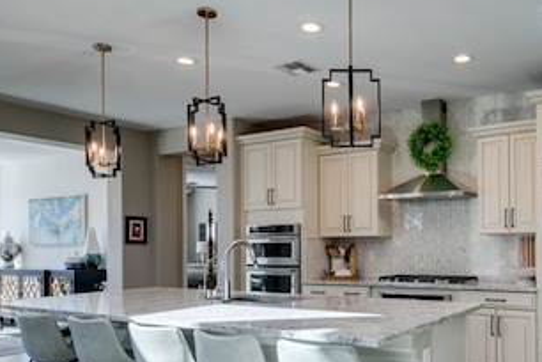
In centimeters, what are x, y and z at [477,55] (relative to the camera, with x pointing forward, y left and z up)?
(407, -169, 103)

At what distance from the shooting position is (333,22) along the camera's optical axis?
365 cm

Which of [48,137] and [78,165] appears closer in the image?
[48,137]

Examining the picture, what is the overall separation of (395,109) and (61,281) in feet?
19.7

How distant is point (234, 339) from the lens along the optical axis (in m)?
2.40

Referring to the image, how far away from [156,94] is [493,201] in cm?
356

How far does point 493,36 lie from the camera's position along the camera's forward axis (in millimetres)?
3680

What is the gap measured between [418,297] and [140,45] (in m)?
3.15

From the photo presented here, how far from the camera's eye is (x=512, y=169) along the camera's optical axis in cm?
455

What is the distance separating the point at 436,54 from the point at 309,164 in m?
2.19

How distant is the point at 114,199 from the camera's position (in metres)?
7.25

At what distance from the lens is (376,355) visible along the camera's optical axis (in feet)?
8.16

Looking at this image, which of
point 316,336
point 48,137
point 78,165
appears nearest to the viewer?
point 316,336

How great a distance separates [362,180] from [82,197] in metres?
5.51

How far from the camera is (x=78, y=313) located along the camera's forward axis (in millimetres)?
3349

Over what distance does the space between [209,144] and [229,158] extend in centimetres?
301

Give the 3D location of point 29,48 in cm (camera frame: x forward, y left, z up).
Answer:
(457, 178, 98)

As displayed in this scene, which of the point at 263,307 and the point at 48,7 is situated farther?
the point at 48,7

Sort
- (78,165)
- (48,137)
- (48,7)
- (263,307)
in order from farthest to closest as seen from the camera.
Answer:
(78,165)
(48,137)
(48,7)
(263,307)

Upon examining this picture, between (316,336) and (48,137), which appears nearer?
(316,336)

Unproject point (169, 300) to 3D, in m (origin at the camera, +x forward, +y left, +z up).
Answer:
(3.75, 0.68, -0.85)

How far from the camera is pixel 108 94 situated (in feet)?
19.0

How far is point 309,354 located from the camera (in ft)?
6.91
